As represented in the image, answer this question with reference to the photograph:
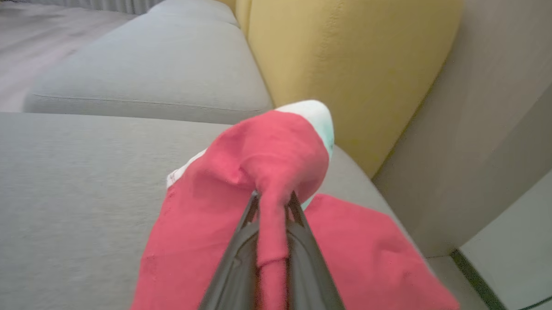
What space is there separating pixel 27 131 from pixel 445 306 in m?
0.495

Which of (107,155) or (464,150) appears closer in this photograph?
(107,155)

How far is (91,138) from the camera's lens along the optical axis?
0.925 feet

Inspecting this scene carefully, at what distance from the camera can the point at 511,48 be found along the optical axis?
15.90 inches

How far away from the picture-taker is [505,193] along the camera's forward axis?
0.543m

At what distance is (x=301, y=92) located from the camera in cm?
52.4

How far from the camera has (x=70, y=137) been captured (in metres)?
0.276

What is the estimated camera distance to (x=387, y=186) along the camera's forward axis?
0.652m

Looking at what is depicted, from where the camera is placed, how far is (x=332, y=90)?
0.490 m

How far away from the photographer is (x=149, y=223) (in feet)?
0.658

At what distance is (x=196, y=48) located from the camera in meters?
0.778

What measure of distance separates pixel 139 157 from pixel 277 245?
0.852 ft

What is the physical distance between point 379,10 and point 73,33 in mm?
2474

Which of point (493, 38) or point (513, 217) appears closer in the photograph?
point (493, 38)

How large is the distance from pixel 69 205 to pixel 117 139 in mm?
121

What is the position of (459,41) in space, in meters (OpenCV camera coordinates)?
(0.385, -0.238, 0.494)

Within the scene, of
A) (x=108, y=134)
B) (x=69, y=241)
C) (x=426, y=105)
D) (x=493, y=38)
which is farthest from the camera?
(x=426, y=105)

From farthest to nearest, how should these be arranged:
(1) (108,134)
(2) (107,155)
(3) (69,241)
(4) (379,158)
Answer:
1. (4) (379,158)
2. (1) (108,134)
3. (2) (107,155)
4. (3) (69,241)

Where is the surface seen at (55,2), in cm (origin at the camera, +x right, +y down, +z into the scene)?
(-264.8, -184.9, 267.4)

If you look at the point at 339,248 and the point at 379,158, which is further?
the point at 379,158

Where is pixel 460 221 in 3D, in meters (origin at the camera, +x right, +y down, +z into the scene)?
(0.489, 0.175, 0.589)

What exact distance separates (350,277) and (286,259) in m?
0.149

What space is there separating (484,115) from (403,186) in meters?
0.238
